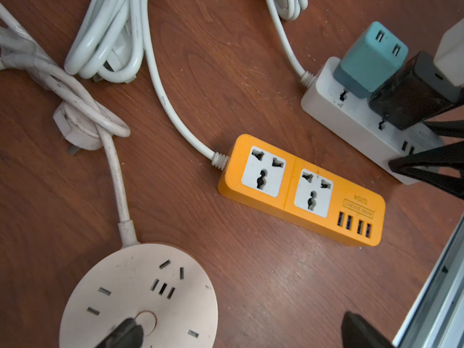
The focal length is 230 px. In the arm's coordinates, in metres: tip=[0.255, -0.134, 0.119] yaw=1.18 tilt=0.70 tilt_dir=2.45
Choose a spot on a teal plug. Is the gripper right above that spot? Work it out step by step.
Teal plug: pixel (369, 58)
Spot straight below the gripper: (215, 278)
Gap right in the image ≈ 0.119 m
Gap up in the image ≈ 0.172 m
Image right, in the arm's axes = (cos(yaw), sin(yaw)) = (cos(1.18), sin(1.18)) = (0.381, 0.925)
Image up, in the arm's axes = (-sin(yaw), cos(yaw)) = (-0.925, 0.381)
Move = gap right × image right + gap up × image up = 0.119 × (0.381, 0.925) + 0.172 × (-0.925, 0.381) = (-0.114, 0.176) m
Target = tip + move = (0.255, -0.134) + (-0.114, 0.176) = (0.141, 0.042) m
Distance to move = √((-0.114)² + 0.176²) = 0.210 m
Lined up (within 0.02 m)? 0.210 ≥ 0.02, so no
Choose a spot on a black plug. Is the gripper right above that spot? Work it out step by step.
Black plug: pixel (410, 92)
Spot straight below the gripper: (215, 278)
Gap right in the image ≈ 0.159 m
Gap up in the image ≈ 0.149 m
Image right, in the arm's axes = (cos(yaw), sin(yaw)) = (cos(1.18), sin(1.18)) = (0.381, 0.925)
Image up, in the arm's axes = (-sin(yaw), cos(yaw)) = (-0.925, 0.381)
Move = gap right × image right + gap up × image up = 0.159 × (0.381, 0.925) + 0.149 × (-0.925, 0.381) = (-0.077, 0.204) m
Target = tip + move = (0.255, -0.134) + (-0.077, 0.204) = (0.178, 0.070) m
Distance to move = √((-0.077)² + 0.204²) = 0.218 m
Lined up (within 0.02 m)? 0.218 ≥ 0.02, so no
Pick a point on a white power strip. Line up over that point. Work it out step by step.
White power strip: pixel (347, 121)
Spot straight below the gripper: (215, 278)
Gap right in the image ≈ 0.127 m
Gap up in the image ≈ 0.140 m
Image right, in the arm's axes = (cos(yaw), sin(yaw)) = (cos(1.18), sin(1.18)) = (0.381, 0.925)
Image up, in the arm's axes = (-sin(yaw), cos(yaw)) = (-0.925, 0.381)
Move = gap right × image right + gap up × image up = 0.127 × (0.381, 0.925) + 0.140 × (-0.925, 0.381) = (-0.081, 0.171) m
Target = tip + move = (0.255, -0.134) + (-0.081, 0.171) = (0.174, 0.037) m
Distance to move = √((-0.081)² + 0.171²) = 0.189 m
Already lined up (within 0.02 m)? 0.189 ≥ 0.02, so no
